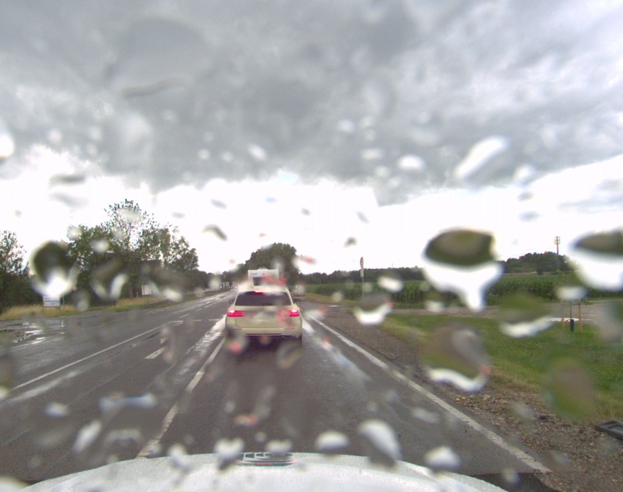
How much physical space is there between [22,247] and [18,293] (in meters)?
5.83

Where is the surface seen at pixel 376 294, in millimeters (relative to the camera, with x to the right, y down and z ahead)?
(5443, 4345, 41282)

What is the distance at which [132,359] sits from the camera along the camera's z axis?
28.9ft

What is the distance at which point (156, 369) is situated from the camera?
25.1 ft

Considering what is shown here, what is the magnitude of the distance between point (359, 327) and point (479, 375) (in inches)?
349

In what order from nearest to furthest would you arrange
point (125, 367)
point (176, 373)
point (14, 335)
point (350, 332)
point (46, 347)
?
point (176, 373) < point (125, 367) < point (46, 347) < point (350, 332) < point (14, 335)

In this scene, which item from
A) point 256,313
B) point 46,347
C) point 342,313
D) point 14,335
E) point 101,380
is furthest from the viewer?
point 342,313

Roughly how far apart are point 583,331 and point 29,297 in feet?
198

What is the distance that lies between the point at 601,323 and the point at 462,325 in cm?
462

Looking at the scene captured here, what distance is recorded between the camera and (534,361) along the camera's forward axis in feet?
37.0

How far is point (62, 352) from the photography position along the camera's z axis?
10.4 meters

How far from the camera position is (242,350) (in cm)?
1000

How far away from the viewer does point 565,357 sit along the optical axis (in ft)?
39.0

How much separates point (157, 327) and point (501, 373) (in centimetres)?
1258

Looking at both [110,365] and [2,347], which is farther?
[2,347]

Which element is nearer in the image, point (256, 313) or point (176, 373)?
point (176, 373)

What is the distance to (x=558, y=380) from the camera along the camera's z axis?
8267mm

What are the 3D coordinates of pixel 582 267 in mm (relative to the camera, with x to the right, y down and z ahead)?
(8503, 768, 15986)

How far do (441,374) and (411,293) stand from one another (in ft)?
90.3

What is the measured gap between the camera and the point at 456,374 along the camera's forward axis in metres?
7.92

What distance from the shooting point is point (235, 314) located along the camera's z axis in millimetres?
9972

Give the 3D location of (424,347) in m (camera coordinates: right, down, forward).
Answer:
(2.62, 2.42, 11.25)
